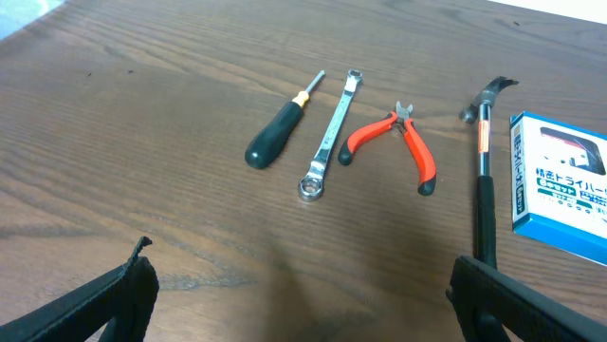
How far are the tips of the gripper jaws from the screwdriver?
a. 8.8 centimetres b. 2.5 centimetres c. 4.7 centimetres d. 16.4 centimetres
Answer:
d
From the wrist camera view, is the pliers on the gripper's left side?
a. No b. Yes
Answer:
a
so is the box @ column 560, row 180 left of the tool tip or what
a. No b. Yes
Answer:
a
Are your fingers closer to the silver wrench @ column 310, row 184 or the hammer?
a. the silver wrench b. the hammer
Answer:
a
